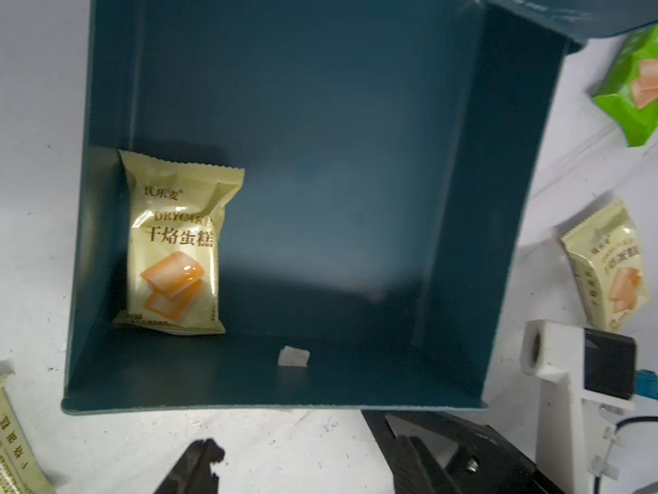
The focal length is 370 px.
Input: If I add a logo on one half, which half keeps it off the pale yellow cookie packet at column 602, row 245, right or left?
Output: Left.
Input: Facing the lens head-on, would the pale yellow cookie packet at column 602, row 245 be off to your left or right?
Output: Left.
